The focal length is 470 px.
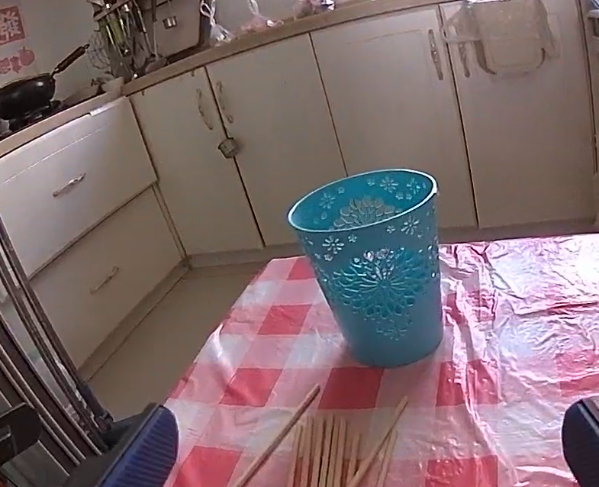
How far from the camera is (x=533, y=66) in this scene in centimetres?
95.9

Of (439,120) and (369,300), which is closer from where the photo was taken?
(369,300)

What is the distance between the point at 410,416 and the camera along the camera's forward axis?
37.2 centimetres

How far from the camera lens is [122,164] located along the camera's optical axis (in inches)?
60.30

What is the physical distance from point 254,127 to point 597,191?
103.0cm

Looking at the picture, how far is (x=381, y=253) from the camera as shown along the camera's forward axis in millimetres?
372

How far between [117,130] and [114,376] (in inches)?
31.90

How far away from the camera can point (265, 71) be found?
4.439ft

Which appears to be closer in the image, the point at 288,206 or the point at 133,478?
the point at 133,478

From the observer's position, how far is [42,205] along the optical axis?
1217 mm

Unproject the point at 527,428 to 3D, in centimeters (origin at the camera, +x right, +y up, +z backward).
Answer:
(17.5, -14.4, -31.4)

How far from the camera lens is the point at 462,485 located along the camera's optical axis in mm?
291

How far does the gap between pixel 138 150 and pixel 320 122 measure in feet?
2.239

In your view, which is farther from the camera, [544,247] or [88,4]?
[88,4]

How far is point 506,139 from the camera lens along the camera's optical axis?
46.34 inches

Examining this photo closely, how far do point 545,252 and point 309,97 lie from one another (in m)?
0.979

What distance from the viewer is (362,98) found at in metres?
1.289

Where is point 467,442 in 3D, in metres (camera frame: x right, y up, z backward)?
(0.128, -0.155, -0.326)

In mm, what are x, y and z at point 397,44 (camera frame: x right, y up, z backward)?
(249, 544, -1177)

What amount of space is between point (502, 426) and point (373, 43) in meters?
1.118

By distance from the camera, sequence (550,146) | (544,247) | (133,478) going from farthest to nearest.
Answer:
(550,146), (544,247), (133,478)

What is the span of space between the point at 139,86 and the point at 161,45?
1.390 feet

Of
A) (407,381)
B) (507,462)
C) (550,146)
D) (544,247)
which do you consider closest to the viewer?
(507,462)
